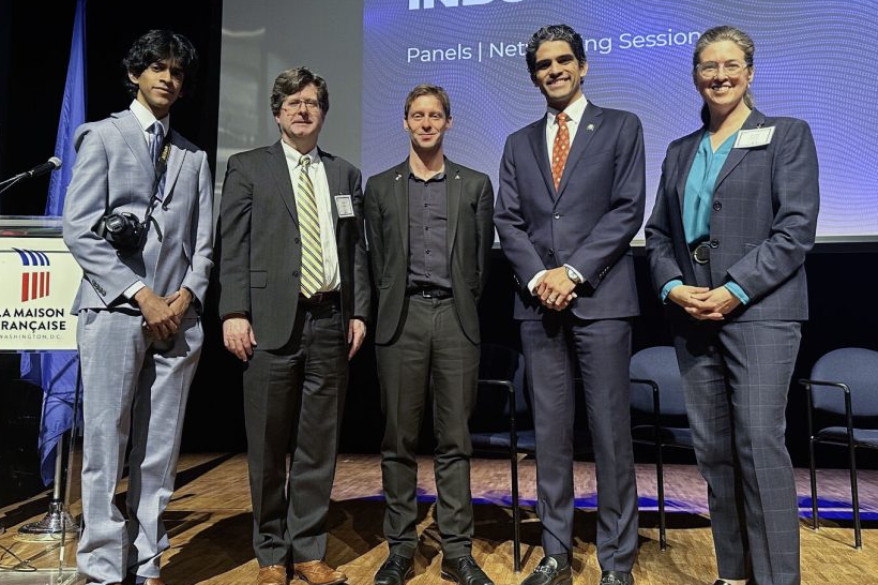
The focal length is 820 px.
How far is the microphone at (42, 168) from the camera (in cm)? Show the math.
Opposite edges: (25, 177), (60, 158)
Physical span parallel to the image plane ≈ 13.4 cm
Span in pixels = √((60 − 25)² + (177 − 158)²) = 40 px
Distance = focal length × physical span / span in pixels = 820 × 13.4 / 40 = 274.7 cm
